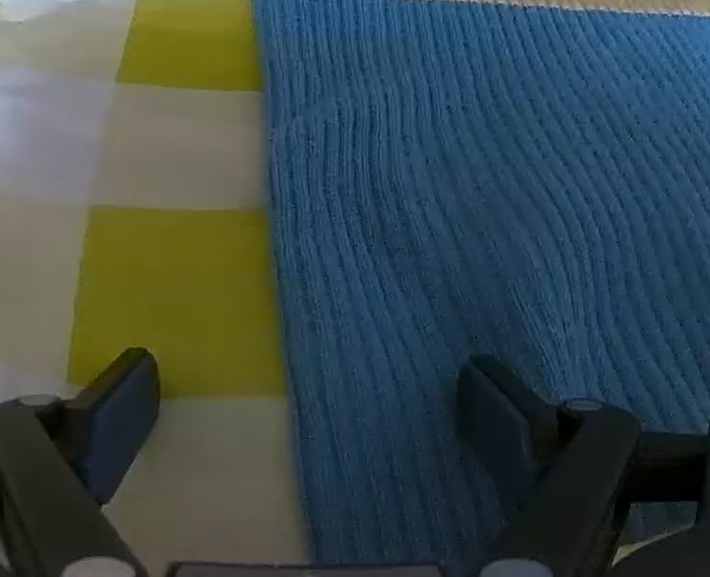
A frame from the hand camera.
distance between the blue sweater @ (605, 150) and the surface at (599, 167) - 0.9cm
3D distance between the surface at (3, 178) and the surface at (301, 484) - 12.0cm
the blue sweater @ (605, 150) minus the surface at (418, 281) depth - 3.8cm
